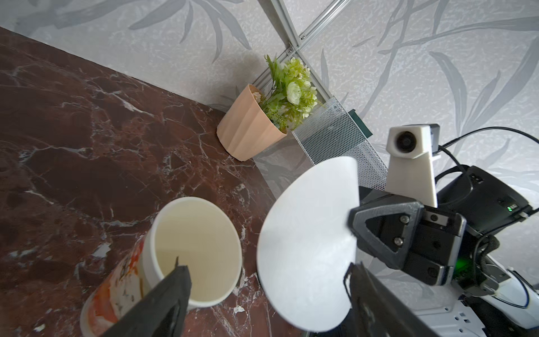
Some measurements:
Would a move to the left bring the gripper in line with the leak-proof paper @ (306,238)? Answer in JSON.
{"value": false}
